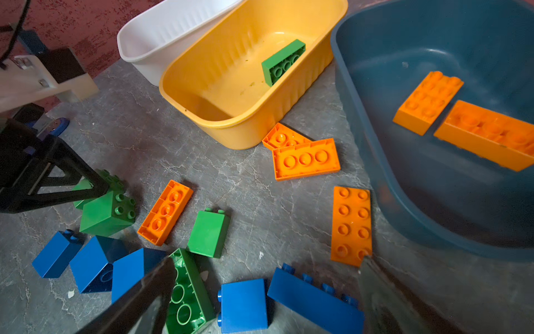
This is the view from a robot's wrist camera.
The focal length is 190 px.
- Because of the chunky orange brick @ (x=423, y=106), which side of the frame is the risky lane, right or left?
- right
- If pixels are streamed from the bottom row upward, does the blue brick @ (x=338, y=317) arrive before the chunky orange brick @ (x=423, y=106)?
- yes
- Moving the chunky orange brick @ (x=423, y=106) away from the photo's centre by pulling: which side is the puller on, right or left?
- right
